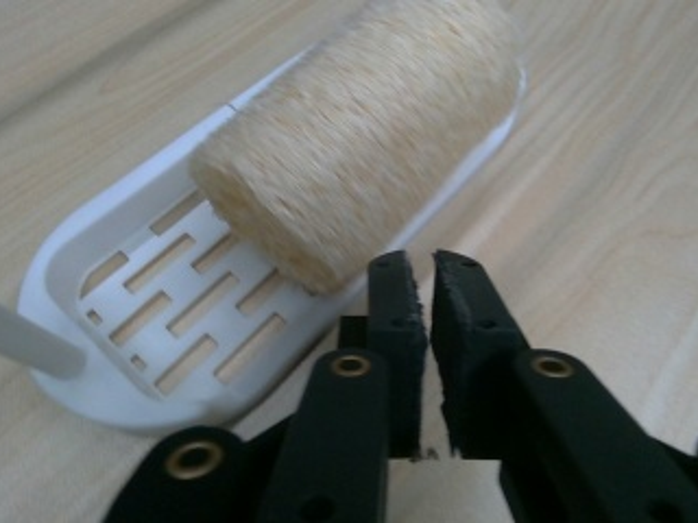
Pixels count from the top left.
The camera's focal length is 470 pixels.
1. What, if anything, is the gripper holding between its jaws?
The gripper is not holding anything.
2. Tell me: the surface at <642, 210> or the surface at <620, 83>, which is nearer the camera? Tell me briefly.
The surface at <642, 210> is closer.
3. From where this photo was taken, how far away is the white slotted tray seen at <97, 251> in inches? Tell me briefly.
I'd say 5.2 in.
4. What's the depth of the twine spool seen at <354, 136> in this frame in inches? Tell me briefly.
Depth: 4.1 in.
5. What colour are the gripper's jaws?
Black
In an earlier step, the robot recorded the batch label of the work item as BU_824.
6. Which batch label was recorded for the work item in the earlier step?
The recorded batch label was BU_824.
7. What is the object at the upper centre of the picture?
A beige, fibrous cylindrical roll
